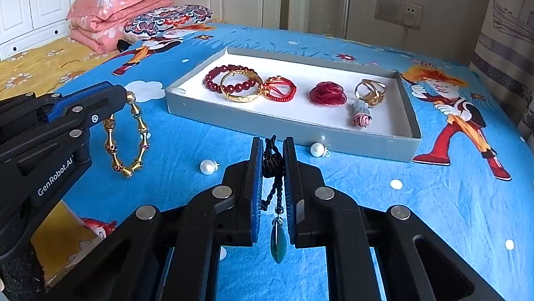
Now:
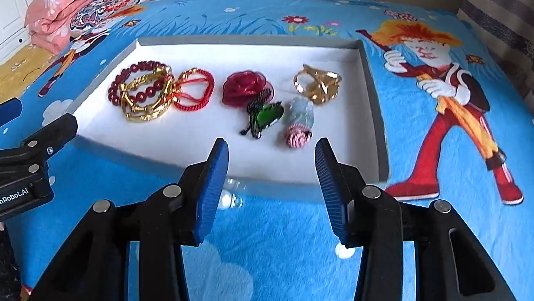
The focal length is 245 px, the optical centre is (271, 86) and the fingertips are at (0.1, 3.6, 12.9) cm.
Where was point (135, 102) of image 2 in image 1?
[233, 90]
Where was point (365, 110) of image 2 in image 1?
[402, 112]
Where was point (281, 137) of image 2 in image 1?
[350, 121]
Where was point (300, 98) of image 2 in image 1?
[359, 101]
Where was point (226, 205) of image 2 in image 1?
[319, 154]
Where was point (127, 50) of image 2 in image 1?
[217, 55]
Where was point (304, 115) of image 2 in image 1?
[364, 109]
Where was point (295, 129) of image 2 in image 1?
[361, 115]
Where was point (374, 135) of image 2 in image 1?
[409, 126]
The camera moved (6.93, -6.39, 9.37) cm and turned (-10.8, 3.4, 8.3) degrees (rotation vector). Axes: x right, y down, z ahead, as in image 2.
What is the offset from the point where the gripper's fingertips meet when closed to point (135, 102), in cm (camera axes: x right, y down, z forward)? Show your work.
Same point in image 1: (233, 90)
Lens distortion: too large to triangulate
Depth by eye ≈ 22.9 cm
Right of the camera ≈ -14.4 cm
Down from the camera ≈ 1.7 cm
Offset = (right, down, depth) - fingertips = (-14.4, 1.7, 22.9) - (0.1, 3.6, 12.9) = (-14.5, -1.9, 10.0) cm
If I closed now, would that point be between the fingertips? no
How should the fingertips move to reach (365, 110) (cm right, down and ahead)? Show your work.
Same point in image 1: (402, 112)
Lens distortion: significant, but it mostly cancels in the depth
Corrected for the turn = (402, 112) rotated by (10.8, -3.4, -8.3) degrees = (383, 48)
Parallax in y = 48 - 110 = -62 px
Pixels from centre = 48 - 86 = -38 px
Depth = (focal length * move down - pixels from centre * move ahead) / parallax = (245 * (-6.39) - (-38) * 9.37) / (-62) = (-1565.55 - (-356.06)) / (-62) = -1209.49 / (-62) = 19.5 cm
Right of the camera ≈ 7.9 cm
Down from the camera ≈ 2.0 cm
Offset = (right, down, depth) - fingertips = (7.9, 2.0, 19.5) - (0.1, 3.6, 12.9) = (7.8, -1.6, 6.6) cm
If I closed now, would that point be between the fingertips? no
